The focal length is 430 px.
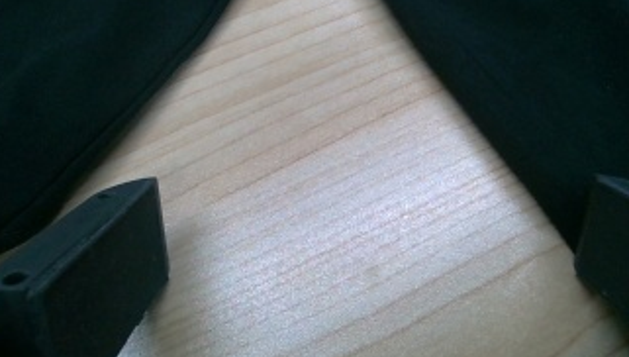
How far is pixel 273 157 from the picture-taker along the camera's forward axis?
110 mm

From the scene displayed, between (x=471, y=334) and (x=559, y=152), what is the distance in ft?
0.16

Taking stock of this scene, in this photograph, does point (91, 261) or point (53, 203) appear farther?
point (53, 203)

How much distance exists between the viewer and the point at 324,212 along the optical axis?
10.3 centimetres

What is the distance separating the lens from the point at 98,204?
76 millimetres

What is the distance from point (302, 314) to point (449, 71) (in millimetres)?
76

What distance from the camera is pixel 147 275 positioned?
8.0cm

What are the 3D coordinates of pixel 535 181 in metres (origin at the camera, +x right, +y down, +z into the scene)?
(0.054, 0.001, 0.102)

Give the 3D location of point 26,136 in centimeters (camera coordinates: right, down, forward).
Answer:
(-7.4, -1.1, 11.1)

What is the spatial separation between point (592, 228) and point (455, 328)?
0.112 ft

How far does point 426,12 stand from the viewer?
125 millimetres

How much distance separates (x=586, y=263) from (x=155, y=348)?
9.3cm

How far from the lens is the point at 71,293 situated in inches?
2.40

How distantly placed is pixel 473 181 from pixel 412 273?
29 millimetres

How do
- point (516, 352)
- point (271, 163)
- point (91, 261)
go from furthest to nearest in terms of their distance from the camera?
point (271, 163) → point (516, 352) → point (91, 261)

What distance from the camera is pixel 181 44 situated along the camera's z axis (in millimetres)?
124

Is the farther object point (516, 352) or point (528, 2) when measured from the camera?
point (528, 2)

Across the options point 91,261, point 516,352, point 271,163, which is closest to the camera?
point 91,261

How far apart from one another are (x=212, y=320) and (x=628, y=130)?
0.337 feet

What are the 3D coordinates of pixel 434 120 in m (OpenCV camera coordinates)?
(0.032, -0.016, 0.113)

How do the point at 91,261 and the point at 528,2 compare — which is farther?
the point at 528,2

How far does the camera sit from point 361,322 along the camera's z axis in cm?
9.2

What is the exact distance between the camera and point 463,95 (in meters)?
0.11
